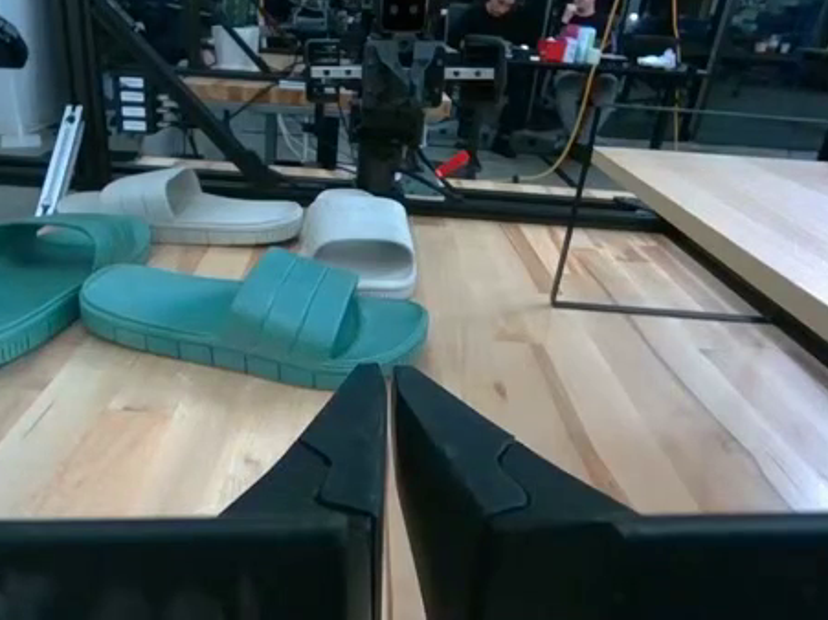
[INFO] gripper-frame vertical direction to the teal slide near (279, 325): down
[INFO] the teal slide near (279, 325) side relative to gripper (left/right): left
